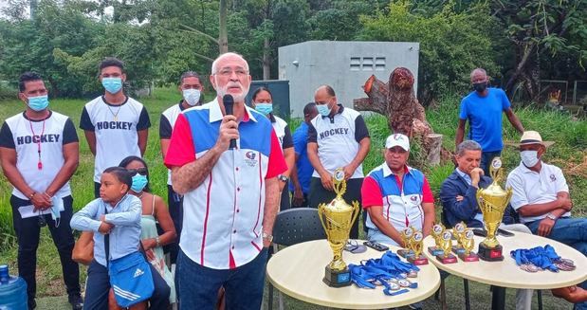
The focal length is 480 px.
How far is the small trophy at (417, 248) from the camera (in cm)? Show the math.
Opposite edges: (413, 230), (420, 265)
Physical size ≈ 20.7 cm
Size in pixels = √((420 − 413)² + (265 − 230)²) = 36 px
Distance from the camera = focal length × physical size ÷ size in pixels = 480 × 20.7 ÷ 36 = 276.0 cm
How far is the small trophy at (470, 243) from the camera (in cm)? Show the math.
Opposite edges: (467, 229), (473, 261)
Physical size ≈ 19.9 cm
Size in pixels = √((473 − 467)² + (261 − 229)²) = 33 px
Distance from the camera = focal length × physical size ÷ size in pixels = 480 × 19.9 ÷ 33 = 289.5 cm
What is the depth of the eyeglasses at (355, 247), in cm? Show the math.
Opposite edges: (344, 247), (367, 247)
Physical size ≈ 14.4 cm
Size in pixels = 367 − 344 = 23 px
Distance from the camera = focal length × physical size ÷ size in pixels = 480 × 14.4 ÷ 23 = 300.5 cm
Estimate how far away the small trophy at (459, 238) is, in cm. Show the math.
Opposite edges: (461, 222), (457, 254)
Physical size ≈ 20.3 cm
Size in pixels = √((461 − 457)² + (254 − 222)²) = 32 px
Distance from the camera = focal length × physical size ÷ size in pixels = 480 × 20.3 ÷ 32 = 304.5 cm
